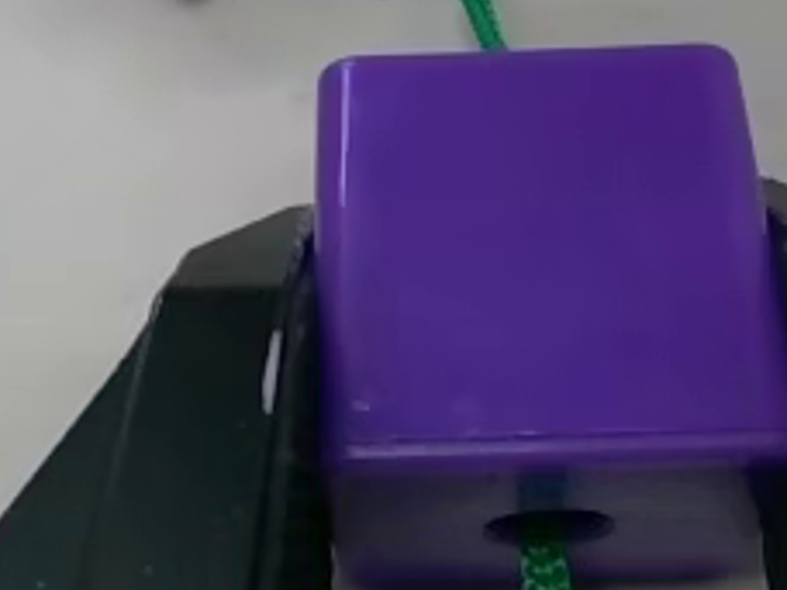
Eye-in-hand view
[request] The purple plastic cube: how wide?
[reply] 28 millimeters.
[request] camera to the purple plastic cube distance pls
A: 163 millimeters
B: 83 millimeters
C: 117 millimeters
[reply] B
